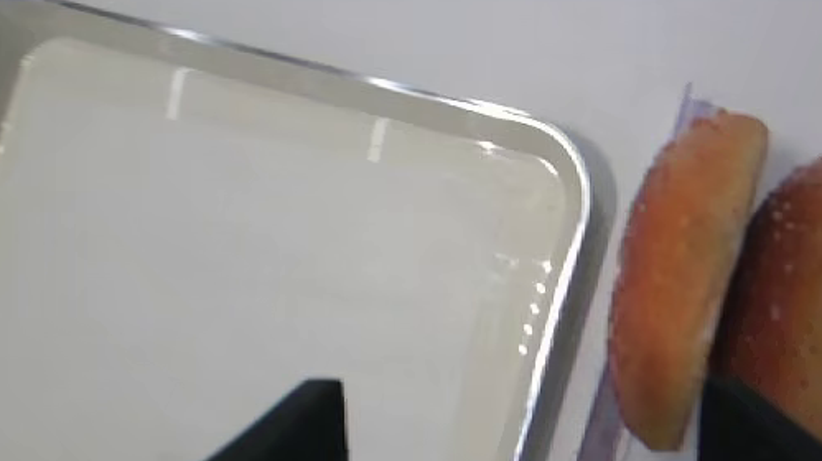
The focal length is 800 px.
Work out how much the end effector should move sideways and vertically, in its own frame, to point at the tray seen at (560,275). Right 1.5 cm and down 4.1 cm
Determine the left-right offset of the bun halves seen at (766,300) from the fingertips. Right 6.1 cm
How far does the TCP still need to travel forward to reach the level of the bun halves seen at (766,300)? Approximately 7.6 cm
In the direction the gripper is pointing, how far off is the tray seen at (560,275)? Approximately 16.1 cm
